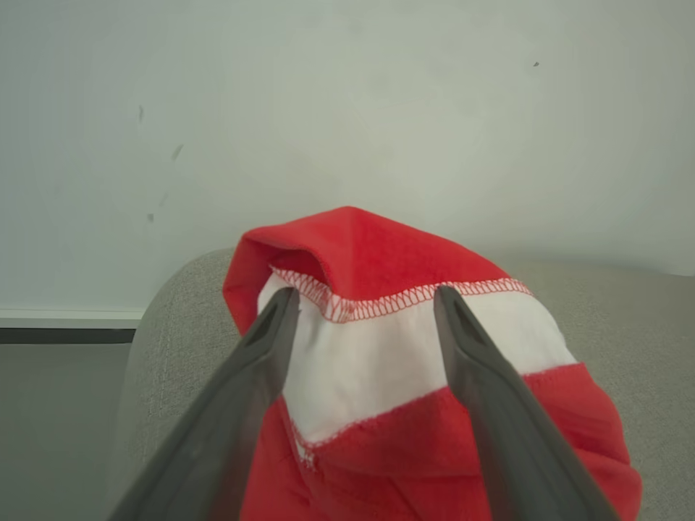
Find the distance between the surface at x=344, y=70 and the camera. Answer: 0.357 metres
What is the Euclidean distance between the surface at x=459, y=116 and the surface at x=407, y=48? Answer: 0.095 metres
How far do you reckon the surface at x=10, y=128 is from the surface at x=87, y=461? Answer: 0.382 metres
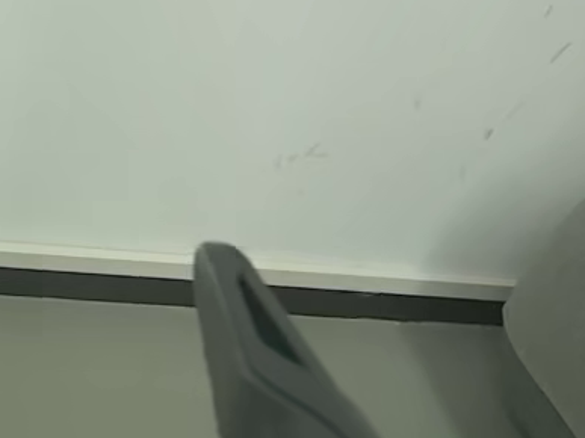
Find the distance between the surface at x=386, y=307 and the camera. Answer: 0.933 metres
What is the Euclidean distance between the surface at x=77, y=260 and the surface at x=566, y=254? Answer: 0.458 metres
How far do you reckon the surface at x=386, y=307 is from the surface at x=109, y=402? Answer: 0.368 metres
